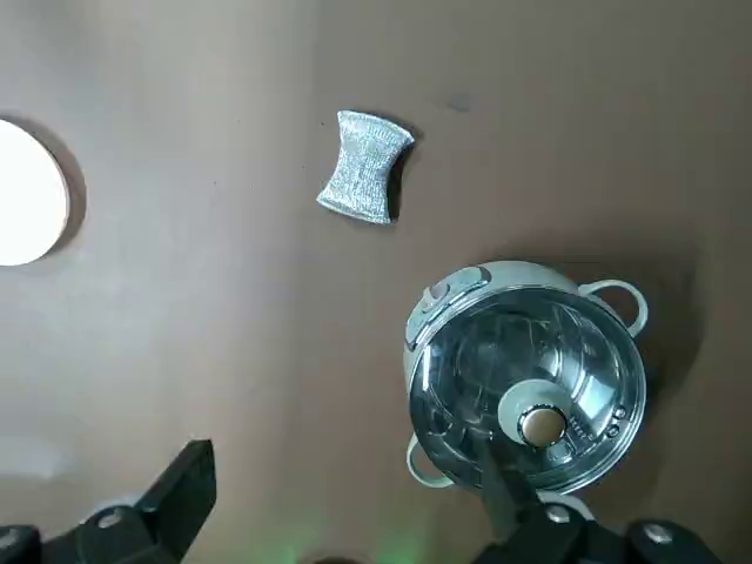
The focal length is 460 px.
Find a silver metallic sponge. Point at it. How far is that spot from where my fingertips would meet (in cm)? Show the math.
Where the fingertips would meet: pixel (352, 443), depth ≈ 15.6 cm
Silver metallic sponge: pixel (371, 141), depth ≈ 53.6 cm
Ahead = object depth - fingertip depth = 53.6 - 15.6 = 38.0 cm
Right of the fingertips ≈ 0.2 cm
Down from the fingertips ≈ -22.3 cm
Distance = √(ahead² + right² + down²) = √(38.0² + 0.2² + (-22.3)²) = 44.1 cm
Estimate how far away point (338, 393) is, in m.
0.62
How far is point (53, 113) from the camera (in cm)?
55.9
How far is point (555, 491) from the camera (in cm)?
48.8
